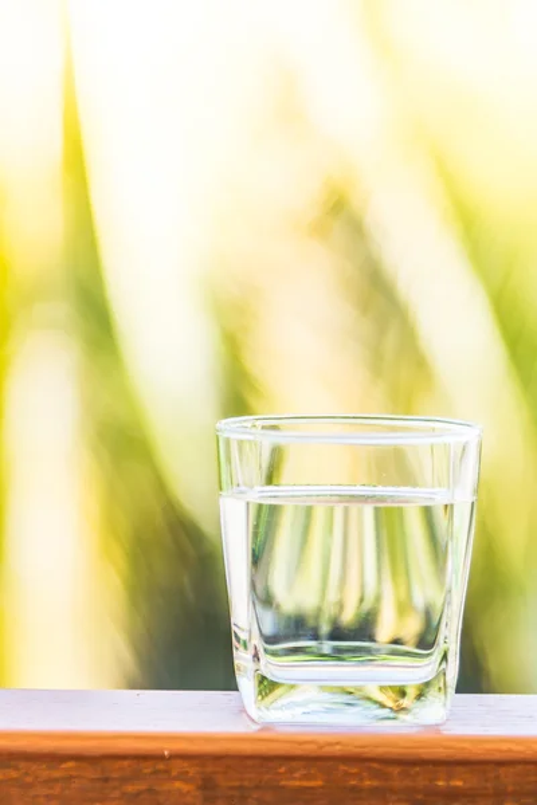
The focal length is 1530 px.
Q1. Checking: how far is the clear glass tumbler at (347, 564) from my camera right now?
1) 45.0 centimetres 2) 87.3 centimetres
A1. 1

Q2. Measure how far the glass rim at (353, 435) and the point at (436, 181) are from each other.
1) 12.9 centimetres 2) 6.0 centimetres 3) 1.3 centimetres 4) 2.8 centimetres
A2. 1

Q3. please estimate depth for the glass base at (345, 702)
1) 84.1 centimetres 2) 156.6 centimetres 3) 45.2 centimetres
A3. 3

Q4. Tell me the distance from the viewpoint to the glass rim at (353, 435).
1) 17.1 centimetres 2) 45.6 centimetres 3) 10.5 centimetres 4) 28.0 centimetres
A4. 2

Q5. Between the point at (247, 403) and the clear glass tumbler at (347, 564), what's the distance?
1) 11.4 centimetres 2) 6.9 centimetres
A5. 1

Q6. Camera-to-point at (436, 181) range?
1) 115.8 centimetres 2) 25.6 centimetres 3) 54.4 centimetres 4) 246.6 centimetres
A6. 3

